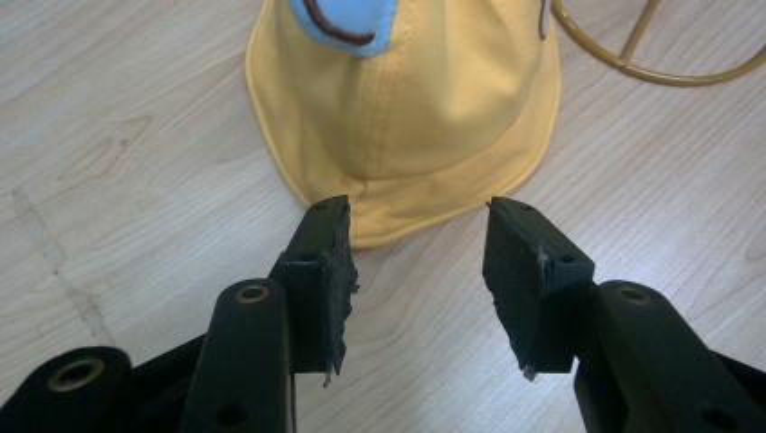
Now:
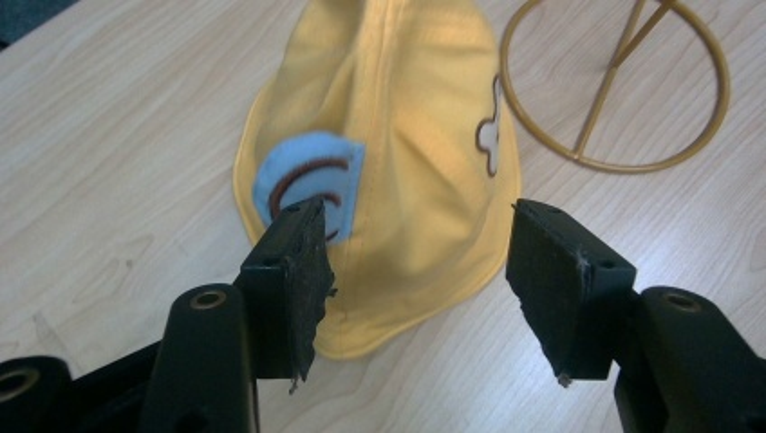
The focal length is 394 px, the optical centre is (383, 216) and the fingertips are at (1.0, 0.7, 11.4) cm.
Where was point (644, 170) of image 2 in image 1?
[696, 82]
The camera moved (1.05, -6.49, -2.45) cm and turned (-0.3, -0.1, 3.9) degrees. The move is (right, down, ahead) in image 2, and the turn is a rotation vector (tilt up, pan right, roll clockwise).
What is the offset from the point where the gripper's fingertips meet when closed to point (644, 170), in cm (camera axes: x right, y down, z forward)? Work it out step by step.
Match in image 1: (696, 82)
Lens distortion: small
Without the rotation = (696, 82) rotated by (0.3, 0.1, -3.9) degrees = (688, 58)
Disparity in y = 58 - 170 = -112 px
Pixels from centre = 58 - 216 = -158 px
Depth = (focal length * move down - pixels from centre * move ahead) / disparity = (394 * (-6.49) - (-158) * (-2.45)) / (-112) = (-2557.06 - 387.1) / (-112) = -2944.16 / (-112) = 26.3 cm
Right of the camera ≈ 17.6 cm
Down from the camera ≈ -3.1 cm
From the fingertips = (right, down, depth) - fingertips = (17.6, -3.1, 26.3) - (1.0, 0.7, 11.4) = (16.6, -3.8, 14.9) cm
Would closing now pinch that exact spot? no
